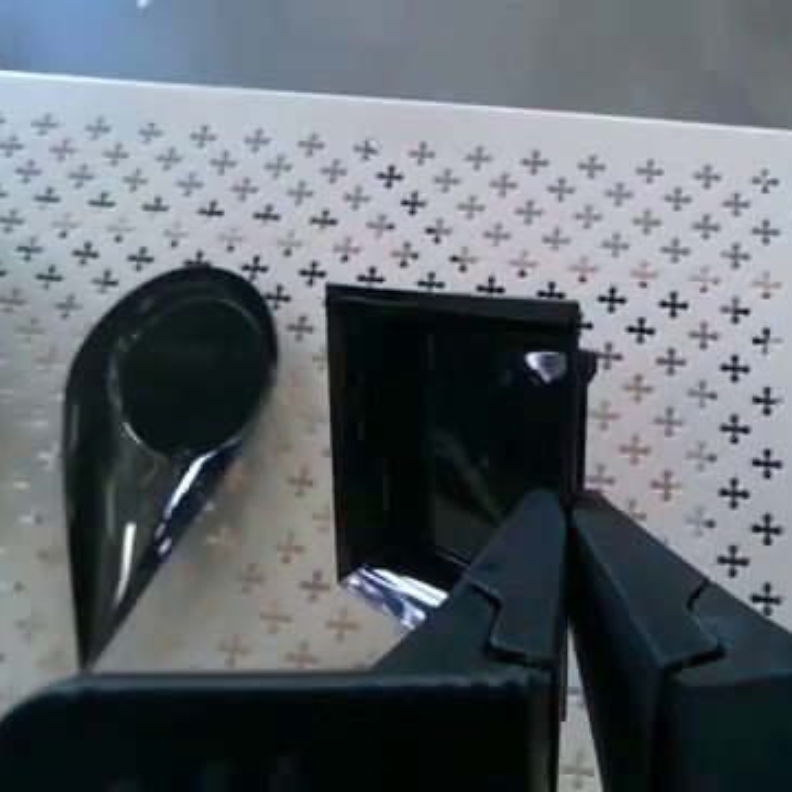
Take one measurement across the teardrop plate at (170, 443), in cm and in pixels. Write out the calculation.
Real size ≈ 3.8 cm
Opposite edges: (64, 417), (208, 497)
Size in pixels = sqrt((208 - 64)^2 + (497 - 417)^2) = 165 px
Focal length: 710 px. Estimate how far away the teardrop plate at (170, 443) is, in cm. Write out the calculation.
Depth = focal length * real size / size in pixels = 710 * 3.8 / 165 = 16.4 cm
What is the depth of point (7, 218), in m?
0.20
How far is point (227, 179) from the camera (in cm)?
20.2
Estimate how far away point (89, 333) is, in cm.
17.2
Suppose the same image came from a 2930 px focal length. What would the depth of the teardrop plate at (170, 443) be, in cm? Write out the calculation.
Depth = focal length * real size / size in pixels = 2930 * 3.8 / 165 = 67.5 cm
